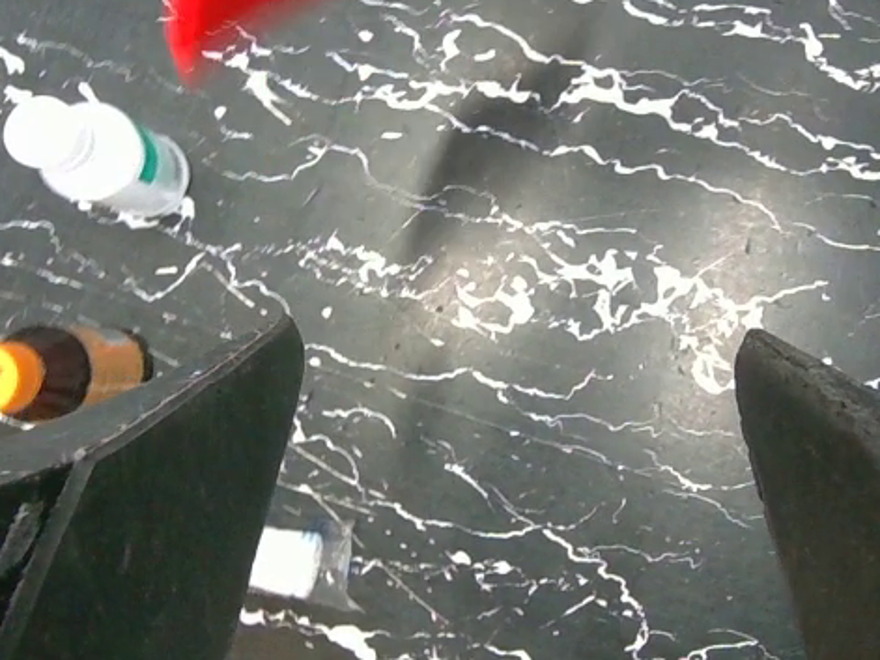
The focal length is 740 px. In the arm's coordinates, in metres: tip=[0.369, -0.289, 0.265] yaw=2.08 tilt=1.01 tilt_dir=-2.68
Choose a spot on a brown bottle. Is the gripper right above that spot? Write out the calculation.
Brown bottle: pixel (40, 374)
Spot straight below the gripper: (491, 349)
Offset right in the image ~ -0.188 m
Offset up in the image ~ -0.012 m
Image right, in the arm's axes = (cos(yaw), sin(yaw)) = (cos(2.08), sin(2.08)) = (-0.487, 0.873)
Image up, in the arm's axes = (-sin(yaw), cos(yaw)) = (-0.873, -0.487)
Move = offset right * image right + offset up * image up = -0.188 * (-0.487, 0.873) + (-0.012) * (-0.873, -0.487) = (0.102, -0.158) m
Target = tip + move = (0.369, -0.289) + (0.102, -0.158) = (0.471, -0.447) m
Distance to move = sqrt(0.102**2 + (-0.158)**2) = 0.188 m
Lined up (within 0.02 m)? 0.188 >= 0.02, so no
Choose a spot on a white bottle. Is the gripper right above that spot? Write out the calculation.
White bottle: pixel (94, 156)
Spot straight below the gripper: (491, 349)
Offset right in the image ~ -0.175 m
Offset up in the image ~ 0.082 m
Image right, in the arm's axes = (cos(yaw), sin(yaw)) = (cos(2.08), sin(2.08)) = (-0.487, 0.873)
Image up, in the arm's axes = (-sin(yaw), cos(yaw)) = (-0.873, -0.487)
Move = offset right * image right + offset up * image up = -0.175 * (-0.487, 0.873) + 0.082 * (-0.873, -0.487) = (0.014, -0.193) m
Target = tip + move = (0.369, -0.289) + (0.014, -0.193) = (0.383, -0.482) m
Distance to move = sqrt(0.014**2 + (-0.193)**2) = 0.194 m
Lined up (within 0.02 m)? 0.194 >= 0.02, so no
